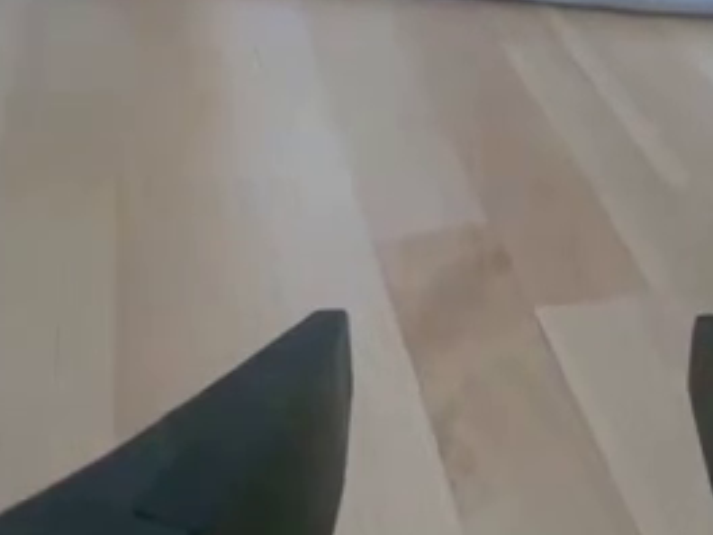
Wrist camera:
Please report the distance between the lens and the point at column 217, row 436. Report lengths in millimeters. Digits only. 75
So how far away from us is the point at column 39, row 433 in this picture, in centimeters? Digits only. 26.7
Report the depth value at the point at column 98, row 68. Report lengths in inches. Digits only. 16.3
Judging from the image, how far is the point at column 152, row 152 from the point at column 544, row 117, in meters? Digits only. 0.171
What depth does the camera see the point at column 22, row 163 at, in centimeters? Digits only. 36.2
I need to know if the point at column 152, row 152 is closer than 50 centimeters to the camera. Yes
